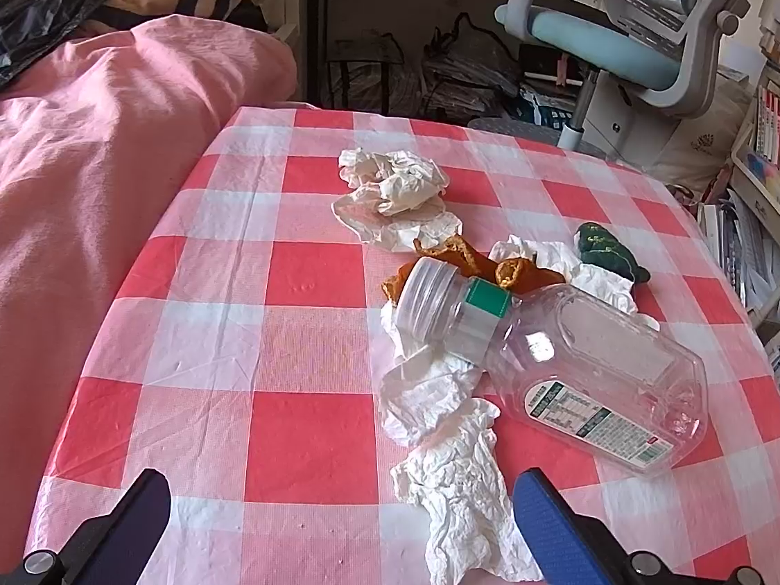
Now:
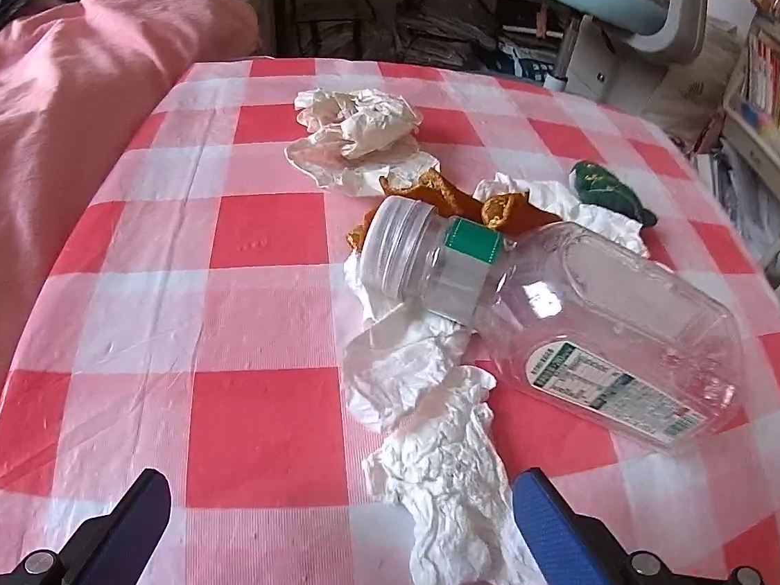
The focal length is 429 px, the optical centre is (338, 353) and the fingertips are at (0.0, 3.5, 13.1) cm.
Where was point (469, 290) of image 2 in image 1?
[482, 337]
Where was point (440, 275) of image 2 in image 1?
[459, 324]
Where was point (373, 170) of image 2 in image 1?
[406, 229]
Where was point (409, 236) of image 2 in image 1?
[437, 292]
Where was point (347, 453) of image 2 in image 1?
[379, 463]
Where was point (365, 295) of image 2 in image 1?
[397, 337]
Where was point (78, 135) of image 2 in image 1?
[138, 168]
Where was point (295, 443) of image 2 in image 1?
[337, 453]
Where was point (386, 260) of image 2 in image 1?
[418, 311]
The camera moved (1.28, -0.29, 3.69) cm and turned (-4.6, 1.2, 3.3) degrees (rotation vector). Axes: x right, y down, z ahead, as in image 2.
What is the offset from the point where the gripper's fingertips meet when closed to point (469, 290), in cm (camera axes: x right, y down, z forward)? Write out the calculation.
Match in image 1: (482, 337)
Lens distortion: small
Without the rotation = (482, 337) rotated by (4.6, -1.2, -3.3) degrees = (471, 295)
Shift in y = 295 - 290 = 5 px, too small to triangulate
Estimated depth ≈ 14.5 cm
Right of the camera ≈ 4.6 cm
Down from the camera ≈ -2.2 cm
Offset = (right, down, depth) - fingertips = (4.6, -2.2, 14.5) - (0.0, 3.5, 13.1) = (4.6, -5.7, 1.4) cm
Is that point where the fingertips would close? no
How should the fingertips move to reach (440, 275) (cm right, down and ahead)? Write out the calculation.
Match in image 1: (459, 324)
Lens distortion: small
Without the rotation = (459, 324) rotated by (4.6, -1.2, -3.3) degrees = (448, 283)
Shift in x = 448 - 440 = 8 px, too small to triangulate
Estimated depth ≈ 14.6 cm
Right of the camera ≈ 3.6 cm
Down from the camera ≈ -2.8 cm
Offset = (right, down, depth) - fingertips = (3.6, -2.8, 14.6) - (0.0, 3.5, 13.1) = (3.6, -6.3, 1.5) cm
Is that point where the fingertips would close? no
